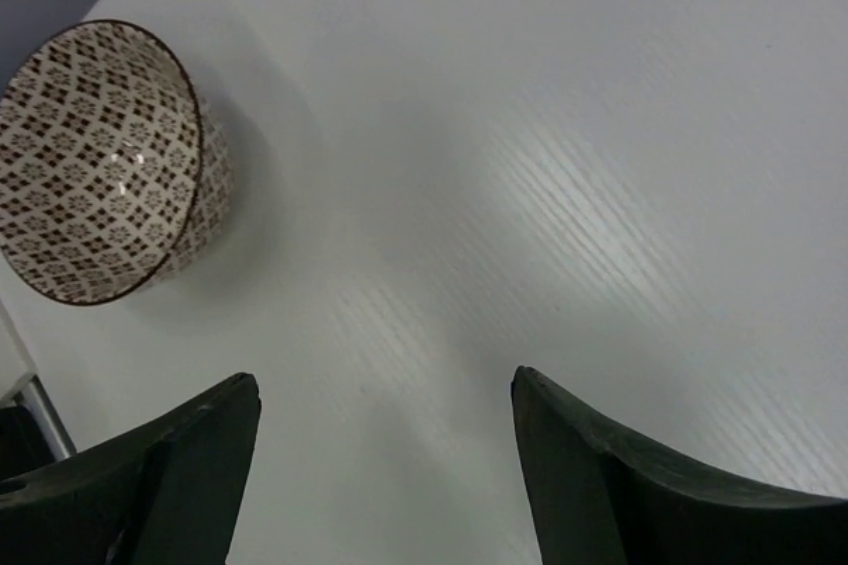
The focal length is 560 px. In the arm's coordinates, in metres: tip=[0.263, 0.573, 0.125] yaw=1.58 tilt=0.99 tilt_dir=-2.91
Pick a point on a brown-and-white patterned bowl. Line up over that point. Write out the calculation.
Brown-and-white patterned bowl: pixel (100, 163)
Spot straight below the gripper: (460, 369)
Offset right in the image ≈ -0.175 m
Offset up in the image ≈ 0.102 m
Image right, in the arm's axes = (cos(yaw), sin(yaw)) = (cos(1.58), sin(1.58)) = (-0.009, 1.000)
Image up, in the arm's axes = (-sin(yaw), cos(yaw)) = (-1.000, -0.009)
Move = offset right × image right + offset up × image up = -0.175 × (-0.009, 1.000) + 0.102 × (-1.000, -0.009) = (-0.100, -0.176) m
Goal = tip + move = (0.263, 0.573) + (-0.100, -0.176) = (0.163, 0.397) m
Distance to move = √((-0.100)² + (-0.176)²) = 0.202 m
Lined up already (within 0.02 m)? 0.202 ≥ 0.02, so no
